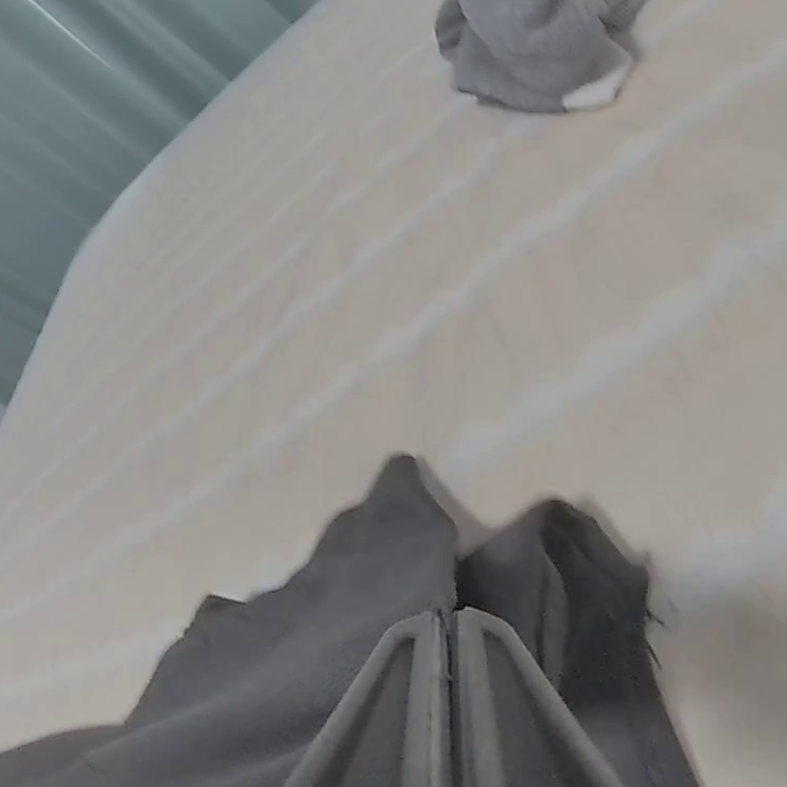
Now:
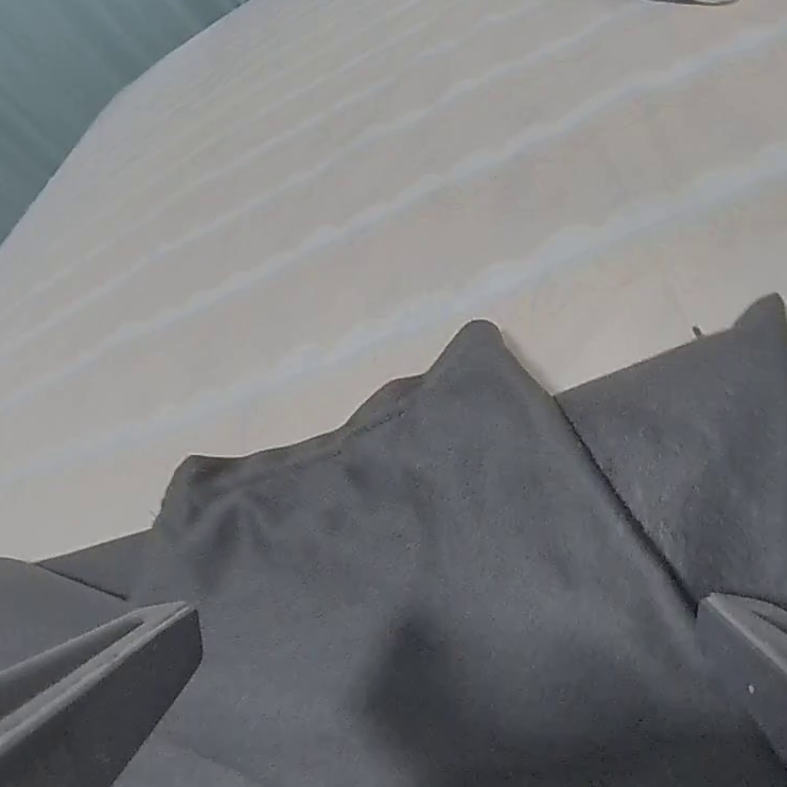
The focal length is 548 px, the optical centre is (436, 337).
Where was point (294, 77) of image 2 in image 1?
[229, 234]
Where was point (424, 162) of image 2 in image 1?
[345, 346]
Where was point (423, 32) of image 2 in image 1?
[333, 174]
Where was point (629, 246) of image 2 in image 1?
[528, 442]
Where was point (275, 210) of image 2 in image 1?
[228, 401]
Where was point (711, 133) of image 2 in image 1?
[597, 290]
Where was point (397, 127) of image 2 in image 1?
[319, 301]
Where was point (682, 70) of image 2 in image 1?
[566, 208]
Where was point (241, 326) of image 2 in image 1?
[216, 533]
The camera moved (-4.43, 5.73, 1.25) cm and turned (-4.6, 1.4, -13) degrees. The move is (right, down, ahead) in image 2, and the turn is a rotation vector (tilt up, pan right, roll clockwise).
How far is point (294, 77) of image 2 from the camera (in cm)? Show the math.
In image 1: (229, 234)
Lens distortion: too large to triangulate
Depth ≈ 45.5 cm
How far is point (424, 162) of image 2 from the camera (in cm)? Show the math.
In image 1: (345, 346)
Lens distortion: small
Corrected for the turn = (345, 346) rotated by (4.6, -1.4, 13) degrees = (336, 280)
Disparity in y = 280 − 162 = 118 px
Pixels from centre = 280 − 337 = -57 px
Depth = (focal length × move down − pixels from centre × move ahead) ÷ disparity = (548 × 5.73 − (-57) × 1.25) ÷ 118 = (3140.04 − (-71.25)) ÷ 118 = 3211.29 ÷ 118 = 27.2 cm
